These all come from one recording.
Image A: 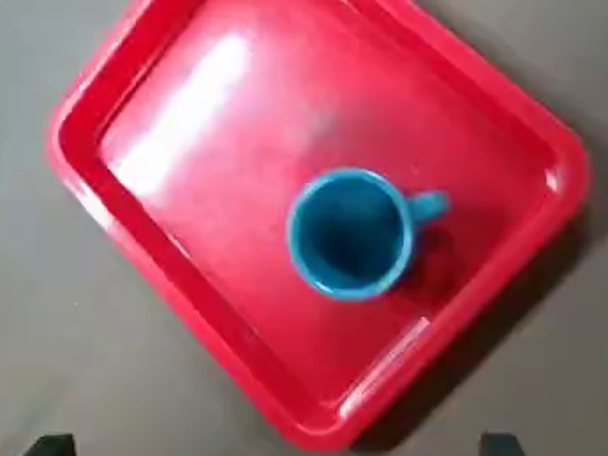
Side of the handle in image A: right.
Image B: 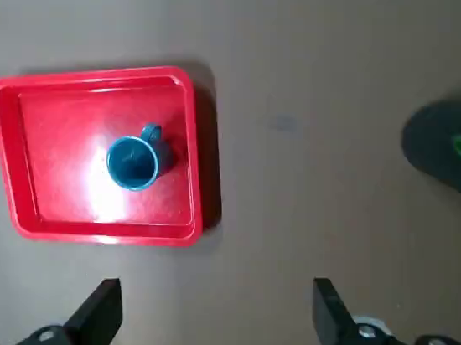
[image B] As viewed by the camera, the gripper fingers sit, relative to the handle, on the right.
